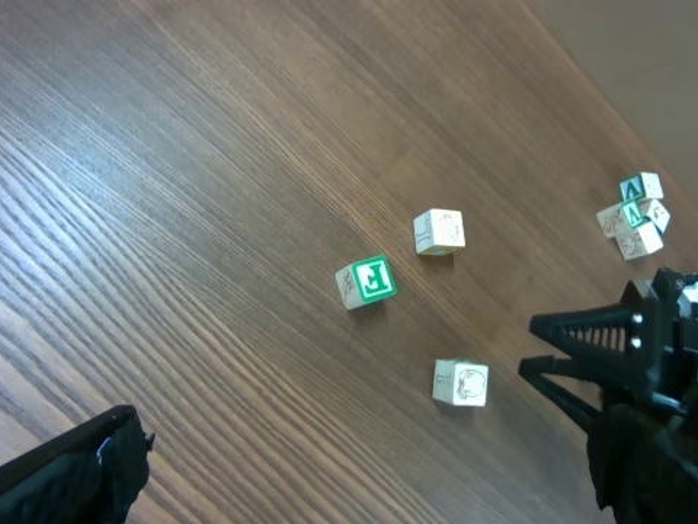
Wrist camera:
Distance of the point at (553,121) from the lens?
49.8 centimetres

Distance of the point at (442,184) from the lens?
41.8 centimetres

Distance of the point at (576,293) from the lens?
45.2 centimetres

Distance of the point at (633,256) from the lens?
49.0 centimetres

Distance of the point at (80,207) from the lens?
30.2 centimetres

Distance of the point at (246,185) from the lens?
34.7 centimetres

